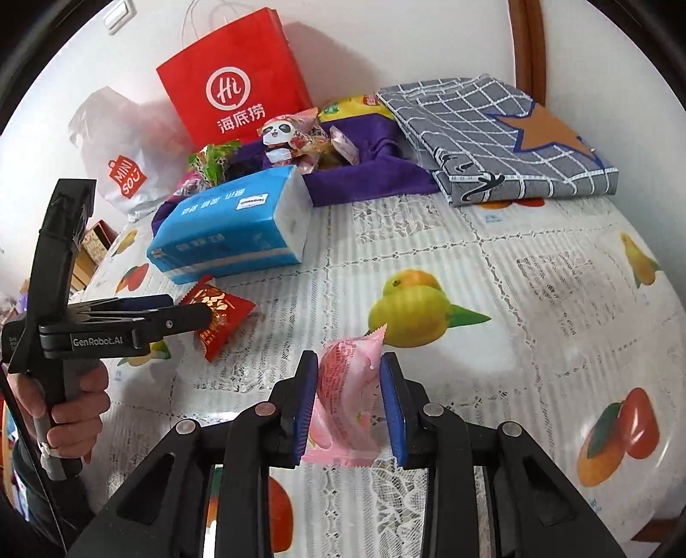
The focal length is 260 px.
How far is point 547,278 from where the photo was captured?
153mm

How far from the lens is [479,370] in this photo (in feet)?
0.426

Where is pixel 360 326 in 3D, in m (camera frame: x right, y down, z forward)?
(0.008, 0.022, 0.168)

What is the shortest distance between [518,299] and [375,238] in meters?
0.123

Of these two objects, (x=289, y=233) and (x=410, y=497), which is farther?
(x=289, y=233)

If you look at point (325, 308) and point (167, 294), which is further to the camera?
point (167, 294)

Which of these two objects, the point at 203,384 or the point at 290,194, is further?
the point at 290,194

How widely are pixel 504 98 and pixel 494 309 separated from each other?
385 millimetres

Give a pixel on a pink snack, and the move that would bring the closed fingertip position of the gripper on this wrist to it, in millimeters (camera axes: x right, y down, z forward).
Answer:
[347,399], offset (-1, 6, -31)

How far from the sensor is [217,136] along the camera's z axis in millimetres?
380

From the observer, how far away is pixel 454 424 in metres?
0.067

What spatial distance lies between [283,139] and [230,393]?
247 mm

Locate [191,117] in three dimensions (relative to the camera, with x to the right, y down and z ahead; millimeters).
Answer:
(-287, -317, 338)

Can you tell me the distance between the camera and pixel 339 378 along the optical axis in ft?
0.340

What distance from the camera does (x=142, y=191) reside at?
0.391 m

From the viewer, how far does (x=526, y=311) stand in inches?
5.63

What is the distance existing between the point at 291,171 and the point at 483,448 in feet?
0.770

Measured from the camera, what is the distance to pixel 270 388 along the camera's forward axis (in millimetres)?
150
